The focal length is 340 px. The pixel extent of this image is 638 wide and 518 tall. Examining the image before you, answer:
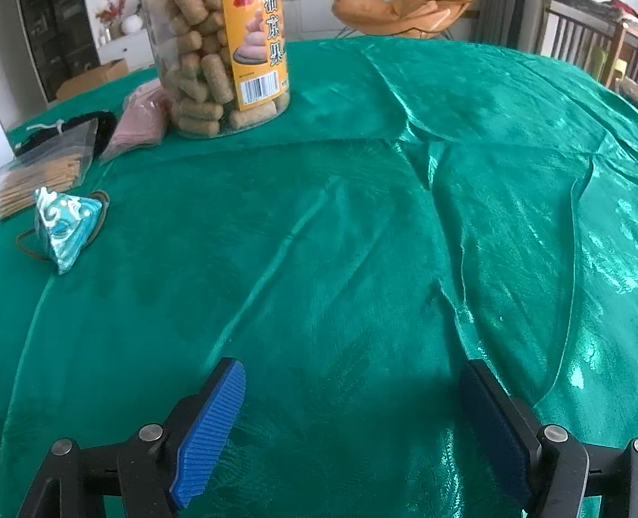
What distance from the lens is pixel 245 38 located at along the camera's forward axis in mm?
189

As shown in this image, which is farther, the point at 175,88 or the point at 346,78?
the point at 346,78

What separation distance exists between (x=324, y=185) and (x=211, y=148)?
0.098m

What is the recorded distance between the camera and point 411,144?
20.9cm

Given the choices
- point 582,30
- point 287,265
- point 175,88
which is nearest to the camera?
point 287,265

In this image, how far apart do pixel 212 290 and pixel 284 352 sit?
4.5cm

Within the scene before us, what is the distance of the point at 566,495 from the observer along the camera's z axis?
0.041m

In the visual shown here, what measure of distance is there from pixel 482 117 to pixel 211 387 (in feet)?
0.882

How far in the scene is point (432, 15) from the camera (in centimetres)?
126.8

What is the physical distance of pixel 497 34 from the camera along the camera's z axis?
1724 millimetres

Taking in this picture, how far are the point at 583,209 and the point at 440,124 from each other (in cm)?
12.1

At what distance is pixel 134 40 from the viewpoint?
2.047 m

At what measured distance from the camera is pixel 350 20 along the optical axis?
55.74 inches

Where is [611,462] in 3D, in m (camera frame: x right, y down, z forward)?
(0.070, 0.050, 0.047)

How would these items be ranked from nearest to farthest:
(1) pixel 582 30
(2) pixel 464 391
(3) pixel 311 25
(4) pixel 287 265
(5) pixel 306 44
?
(2) pixel 464 391
(4) pixel 287 265
(5) pixel 306 44
(1) pixel 582 30
(3) pixel 311 25

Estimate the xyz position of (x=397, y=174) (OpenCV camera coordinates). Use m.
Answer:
(0.045, -0.049, 0.187)

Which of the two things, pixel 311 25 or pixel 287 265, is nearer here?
pixel 287 265

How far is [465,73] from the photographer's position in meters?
0.315

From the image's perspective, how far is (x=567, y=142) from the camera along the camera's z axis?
0.217m

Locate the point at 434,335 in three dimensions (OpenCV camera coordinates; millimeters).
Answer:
(43, 29, 121)

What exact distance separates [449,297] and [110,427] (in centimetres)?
14.8

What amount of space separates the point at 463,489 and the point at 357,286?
89 mm

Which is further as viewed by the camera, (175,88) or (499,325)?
(175,88)
